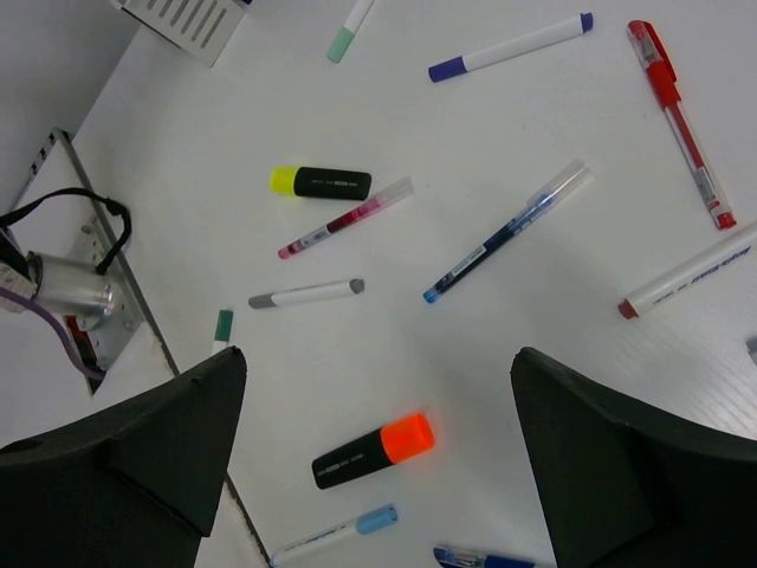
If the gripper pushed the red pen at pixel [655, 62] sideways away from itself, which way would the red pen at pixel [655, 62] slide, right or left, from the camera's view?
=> right
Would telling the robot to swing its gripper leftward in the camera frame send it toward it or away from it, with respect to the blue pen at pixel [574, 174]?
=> away from it
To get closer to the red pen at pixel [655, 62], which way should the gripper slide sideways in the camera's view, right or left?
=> right
